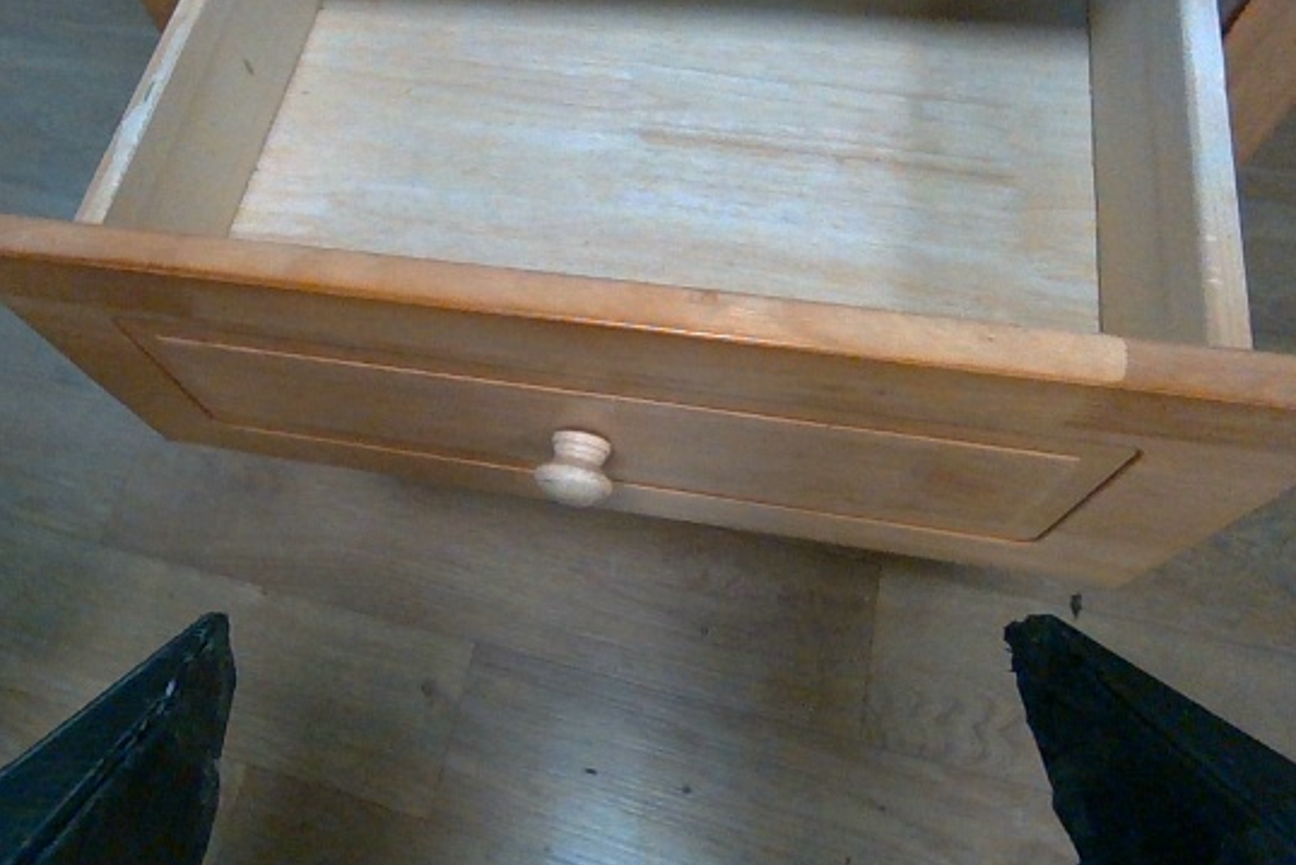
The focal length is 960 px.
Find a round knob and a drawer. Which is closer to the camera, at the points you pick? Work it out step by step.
Round knob: pixel (576, 468), depth ≈ 29.2 cm
Drawer: pixel (673, 150), depth ≈ 38.3 cm
Depths: 29.2 < 38.3
Answer: round knob
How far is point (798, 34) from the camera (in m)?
0.40
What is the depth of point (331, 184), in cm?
39.9
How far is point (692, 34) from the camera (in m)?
0.41
